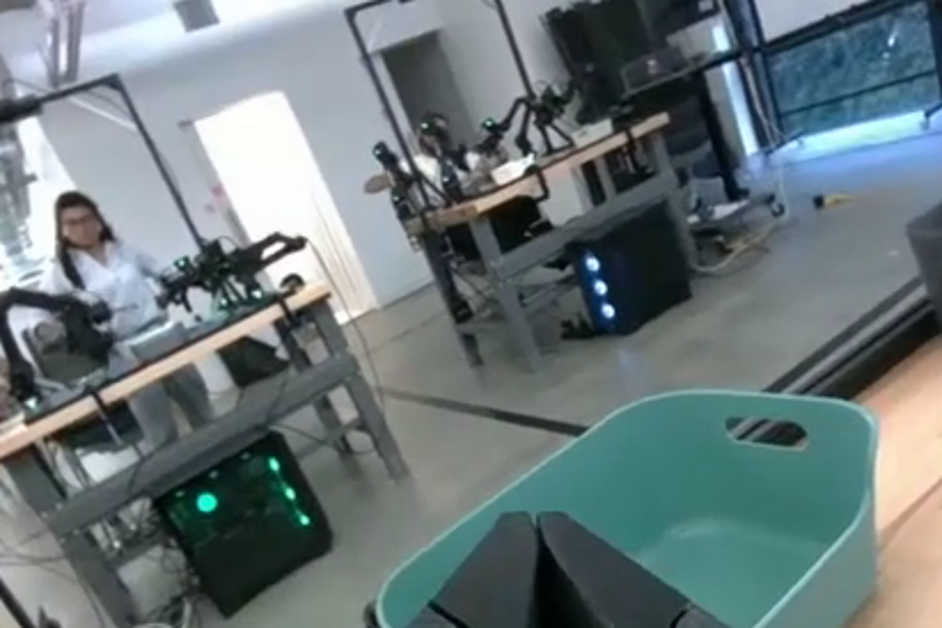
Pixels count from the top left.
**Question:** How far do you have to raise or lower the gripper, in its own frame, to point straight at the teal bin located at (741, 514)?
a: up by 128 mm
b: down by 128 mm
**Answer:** b

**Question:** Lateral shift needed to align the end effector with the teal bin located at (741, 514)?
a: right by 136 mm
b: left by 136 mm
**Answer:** a

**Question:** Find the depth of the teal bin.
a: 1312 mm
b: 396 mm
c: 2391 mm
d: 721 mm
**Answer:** b

